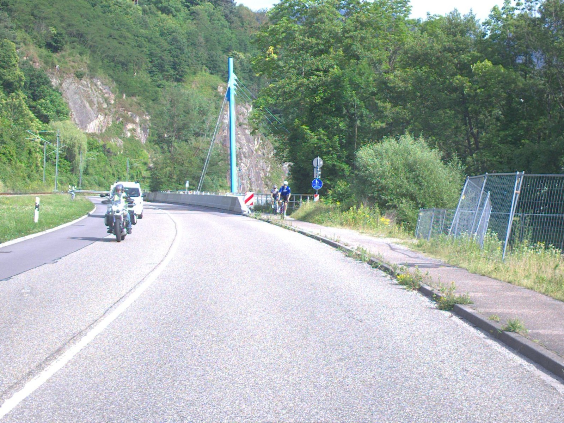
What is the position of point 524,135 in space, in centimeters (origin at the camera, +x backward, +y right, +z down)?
(-6335, 1271, -398)

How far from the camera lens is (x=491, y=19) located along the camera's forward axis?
2682 inches

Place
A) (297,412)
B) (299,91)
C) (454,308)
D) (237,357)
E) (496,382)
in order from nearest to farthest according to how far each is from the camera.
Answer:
(297,412) → (496,382) → (237,357) → (454,308) → (299,91)

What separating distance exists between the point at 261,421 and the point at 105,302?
27.7 ft

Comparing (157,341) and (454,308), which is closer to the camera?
(157,341)

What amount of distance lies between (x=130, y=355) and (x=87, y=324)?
2.57 metres

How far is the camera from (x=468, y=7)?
68410 mm

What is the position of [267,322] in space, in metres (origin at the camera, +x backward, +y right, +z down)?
(-13.96, -0.17, 1.27)

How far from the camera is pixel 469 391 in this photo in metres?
9.16

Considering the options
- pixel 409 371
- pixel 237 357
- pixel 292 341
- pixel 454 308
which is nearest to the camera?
pixel 409 371

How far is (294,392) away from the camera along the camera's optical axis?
359 inches

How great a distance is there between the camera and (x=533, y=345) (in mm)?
11303

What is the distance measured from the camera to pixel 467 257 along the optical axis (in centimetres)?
2591

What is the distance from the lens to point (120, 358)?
428 inches

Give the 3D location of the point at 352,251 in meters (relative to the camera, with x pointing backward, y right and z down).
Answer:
(-29.21, 1.70, 0.97)

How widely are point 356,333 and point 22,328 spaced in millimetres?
3639

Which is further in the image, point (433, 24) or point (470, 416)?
point (433, 24)

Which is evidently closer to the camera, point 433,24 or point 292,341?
point 292,341

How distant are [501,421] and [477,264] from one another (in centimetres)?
1456

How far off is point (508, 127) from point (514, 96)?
25.7ft

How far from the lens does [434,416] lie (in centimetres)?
822

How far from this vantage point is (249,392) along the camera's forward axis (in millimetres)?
9141

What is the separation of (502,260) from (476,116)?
47.2 metres
